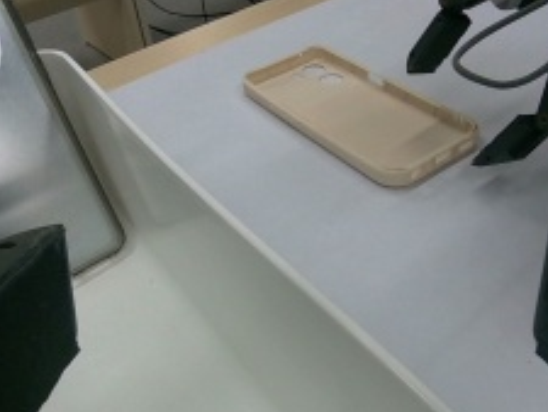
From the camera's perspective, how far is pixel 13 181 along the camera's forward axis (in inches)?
10.15

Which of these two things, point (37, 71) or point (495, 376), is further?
point (37, 71)

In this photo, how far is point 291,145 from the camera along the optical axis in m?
0.36

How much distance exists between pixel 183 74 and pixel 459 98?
221 mm

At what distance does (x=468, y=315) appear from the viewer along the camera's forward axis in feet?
0.80

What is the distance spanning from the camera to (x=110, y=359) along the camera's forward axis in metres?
0.23

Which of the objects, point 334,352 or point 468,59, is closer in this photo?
point 334,352

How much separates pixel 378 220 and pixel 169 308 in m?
0.12

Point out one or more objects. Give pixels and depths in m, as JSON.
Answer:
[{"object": "case", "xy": [364, 120], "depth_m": 0.367}]

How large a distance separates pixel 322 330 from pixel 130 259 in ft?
0.55

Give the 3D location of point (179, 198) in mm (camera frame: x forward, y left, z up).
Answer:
(192, 34, 3)

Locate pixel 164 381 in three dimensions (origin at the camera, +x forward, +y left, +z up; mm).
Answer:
(225, 47, -75)

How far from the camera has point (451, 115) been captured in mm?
349

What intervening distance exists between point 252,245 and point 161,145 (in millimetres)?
236

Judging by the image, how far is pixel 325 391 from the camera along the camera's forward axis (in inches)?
6.22

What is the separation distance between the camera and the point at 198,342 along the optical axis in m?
0.24

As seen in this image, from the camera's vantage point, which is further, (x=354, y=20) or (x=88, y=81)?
(x=354, y=20)

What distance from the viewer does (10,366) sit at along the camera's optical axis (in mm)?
74
